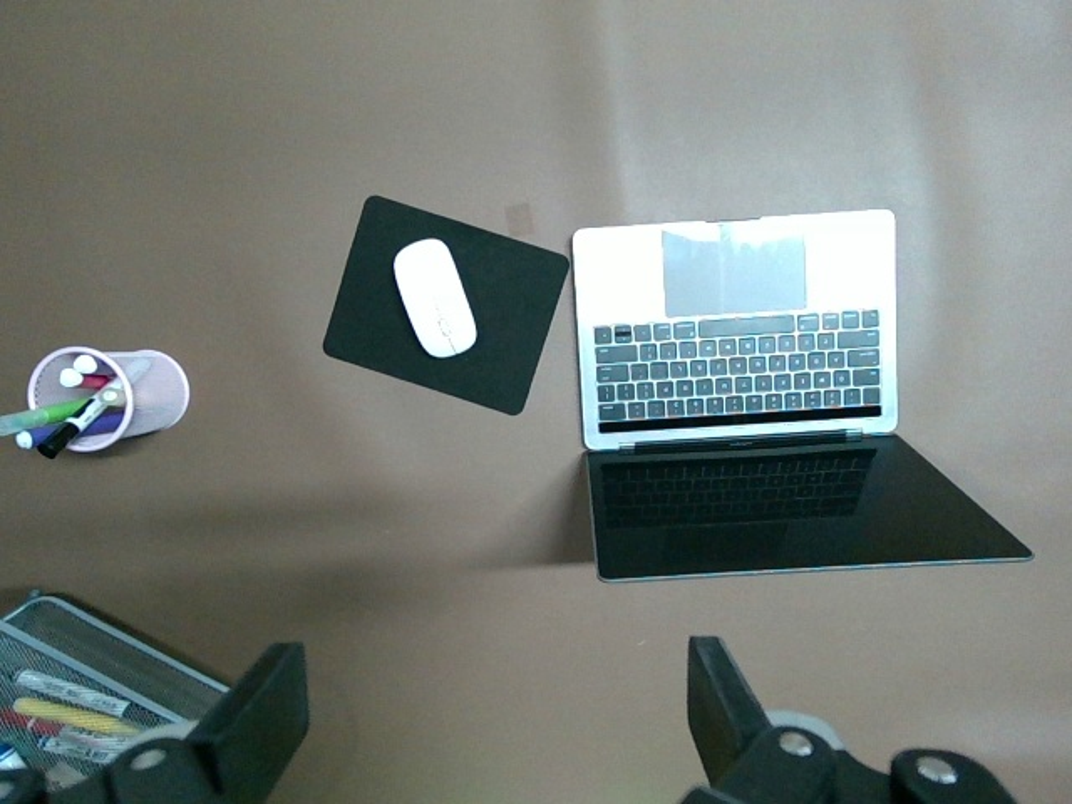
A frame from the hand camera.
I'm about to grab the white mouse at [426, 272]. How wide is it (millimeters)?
57 mm, roughly.
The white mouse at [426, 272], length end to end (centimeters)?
11.3 cm end to end.
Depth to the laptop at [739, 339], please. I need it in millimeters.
The camera is 621 mm from the laptop at [739, 339].
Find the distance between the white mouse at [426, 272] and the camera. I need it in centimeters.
Maybe 61.0 cm.
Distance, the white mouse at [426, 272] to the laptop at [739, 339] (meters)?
Close to 0.304 m.
